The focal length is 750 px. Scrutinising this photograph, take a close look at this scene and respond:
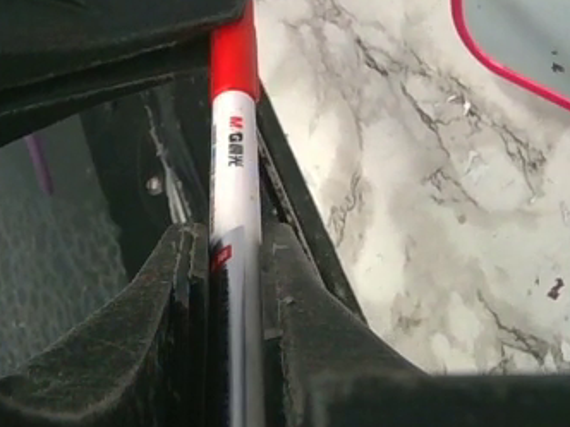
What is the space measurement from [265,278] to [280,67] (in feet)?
1.11

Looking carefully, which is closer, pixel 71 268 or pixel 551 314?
pixel 551 314

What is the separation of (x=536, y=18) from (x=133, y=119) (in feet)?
0.99

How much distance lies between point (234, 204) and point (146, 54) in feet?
0.20

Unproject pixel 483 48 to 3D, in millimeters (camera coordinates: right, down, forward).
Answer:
(87, -72, 322)

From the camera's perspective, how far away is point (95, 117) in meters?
0.53

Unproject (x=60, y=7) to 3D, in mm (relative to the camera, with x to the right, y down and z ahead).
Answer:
(-54, -50, 174)

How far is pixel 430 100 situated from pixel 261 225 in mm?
251

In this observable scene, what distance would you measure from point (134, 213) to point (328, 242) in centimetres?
15.6

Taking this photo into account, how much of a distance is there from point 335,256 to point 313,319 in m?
0.30

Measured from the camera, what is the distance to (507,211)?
13.53 inches

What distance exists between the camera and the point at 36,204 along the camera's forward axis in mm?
567

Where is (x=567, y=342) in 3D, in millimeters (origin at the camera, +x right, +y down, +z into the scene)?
(119, 54, 323)

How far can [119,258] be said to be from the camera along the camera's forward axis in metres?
0.50

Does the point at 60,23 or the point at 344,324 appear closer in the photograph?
the point at 344,324

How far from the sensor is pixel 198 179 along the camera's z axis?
0.47 metres

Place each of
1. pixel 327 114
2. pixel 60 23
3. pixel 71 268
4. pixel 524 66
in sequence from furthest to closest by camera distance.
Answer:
pixel 71 268 > pixel 327 114 > pixel 524 66 > pixel 60 23

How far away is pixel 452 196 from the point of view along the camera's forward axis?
361mm

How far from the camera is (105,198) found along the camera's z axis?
517mm

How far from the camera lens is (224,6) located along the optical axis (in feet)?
0.60

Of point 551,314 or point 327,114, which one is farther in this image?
point 327,114

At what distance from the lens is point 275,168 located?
43.2 centimetres

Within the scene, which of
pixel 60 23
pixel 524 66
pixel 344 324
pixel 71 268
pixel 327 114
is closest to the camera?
pixel 344 324
